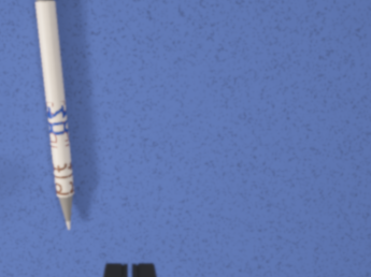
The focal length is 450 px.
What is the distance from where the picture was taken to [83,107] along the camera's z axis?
0.210 meters

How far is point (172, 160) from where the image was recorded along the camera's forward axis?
0.738ft

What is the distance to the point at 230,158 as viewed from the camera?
230 millimetres

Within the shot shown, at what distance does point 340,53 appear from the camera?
0.222 metres

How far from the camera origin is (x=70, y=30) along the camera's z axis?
0.198 metres

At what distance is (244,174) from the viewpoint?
0.233 metres

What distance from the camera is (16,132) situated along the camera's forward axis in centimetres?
20.8

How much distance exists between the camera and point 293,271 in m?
0.256

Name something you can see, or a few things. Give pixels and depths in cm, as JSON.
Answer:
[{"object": "pen", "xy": [54, 89], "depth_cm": 19.6}]
